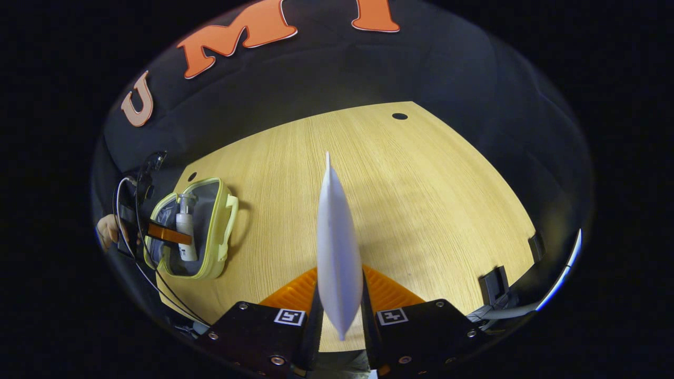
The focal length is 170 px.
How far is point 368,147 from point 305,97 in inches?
11.71

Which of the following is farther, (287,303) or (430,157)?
(430,157)

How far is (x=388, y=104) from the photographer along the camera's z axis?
554 mm

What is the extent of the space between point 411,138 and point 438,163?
0.119 metres

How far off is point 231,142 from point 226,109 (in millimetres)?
177

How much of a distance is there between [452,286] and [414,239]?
124 millimetres

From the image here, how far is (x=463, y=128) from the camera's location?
21.42 inches

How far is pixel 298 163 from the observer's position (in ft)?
1.410

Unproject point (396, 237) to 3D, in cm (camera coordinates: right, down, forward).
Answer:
(10.1, 8.4, 26.9)

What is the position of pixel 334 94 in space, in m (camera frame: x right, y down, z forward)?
(-0.011, -0.382, 0.477)

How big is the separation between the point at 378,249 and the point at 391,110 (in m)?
0.538

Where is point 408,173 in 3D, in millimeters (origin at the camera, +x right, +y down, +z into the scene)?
(157, -52, 348)

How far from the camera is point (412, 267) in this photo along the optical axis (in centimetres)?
23.2

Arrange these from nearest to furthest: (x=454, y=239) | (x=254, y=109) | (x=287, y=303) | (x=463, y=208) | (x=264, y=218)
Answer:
(x=287, y=303) < (x=454, y=239) < (x=463, y=208) < (x=264, y=218) < (x=254, y=109)

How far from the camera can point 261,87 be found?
0.383m

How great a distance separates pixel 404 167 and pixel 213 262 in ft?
1.526

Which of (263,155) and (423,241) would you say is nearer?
(423,241)

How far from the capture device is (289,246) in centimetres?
29.9

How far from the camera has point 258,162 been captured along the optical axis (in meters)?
0.465

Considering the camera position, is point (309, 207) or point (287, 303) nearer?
point (287, 303)

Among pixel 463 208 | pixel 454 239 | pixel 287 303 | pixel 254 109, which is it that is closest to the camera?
pixel 287 303

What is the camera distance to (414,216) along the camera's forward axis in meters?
0.287

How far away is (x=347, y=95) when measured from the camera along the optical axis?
49.1 cm
